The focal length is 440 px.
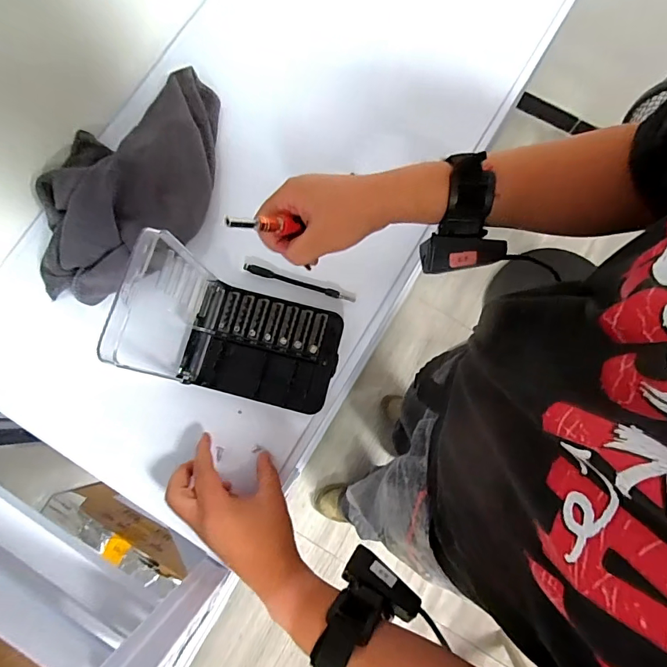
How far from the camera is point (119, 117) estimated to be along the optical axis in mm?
533

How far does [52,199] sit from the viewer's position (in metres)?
0.47

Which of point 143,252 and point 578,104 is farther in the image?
point 578,104

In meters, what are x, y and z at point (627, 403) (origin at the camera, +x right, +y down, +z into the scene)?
(0.152, 0.036, 0.229)

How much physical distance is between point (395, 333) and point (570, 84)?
0.83 metres

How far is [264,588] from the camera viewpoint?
36.8 cm

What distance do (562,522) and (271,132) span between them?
1.643 ft

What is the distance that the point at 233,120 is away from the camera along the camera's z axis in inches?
20.80

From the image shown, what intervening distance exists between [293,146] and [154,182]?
0.17 m

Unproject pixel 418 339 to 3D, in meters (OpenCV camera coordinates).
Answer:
(0.272, 0.019, 1.415)

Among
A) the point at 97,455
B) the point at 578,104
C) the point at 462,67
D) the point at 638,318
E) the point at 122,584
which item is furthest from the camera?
the point at 578,104

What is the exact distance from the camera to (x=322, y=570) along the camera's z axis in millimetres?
1266

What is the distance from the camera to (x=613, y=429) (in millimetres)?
212

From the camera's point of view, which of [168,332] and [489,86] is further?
[489,86]

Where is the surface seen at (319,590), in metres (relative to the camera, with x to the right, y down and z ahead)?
(-0.011, 0.212, 0.366)

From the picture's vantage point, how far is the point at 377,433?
134.4 centimetres

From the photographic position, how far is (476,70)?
1094mm

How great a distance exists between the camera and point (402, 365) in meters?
1.41

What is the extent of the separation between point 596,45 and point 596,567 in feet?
4.32

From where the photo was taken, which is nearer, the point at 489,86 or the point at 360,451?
the point at 489,86

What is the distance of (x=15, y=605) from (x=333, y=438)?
3.353 feet

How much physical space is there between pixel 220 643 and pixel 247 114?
128.4cm

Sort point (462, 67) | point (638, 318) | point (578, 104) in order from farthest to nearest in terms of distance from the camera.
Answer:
point (578, 104) > point (462, 67) > point (638, 318)
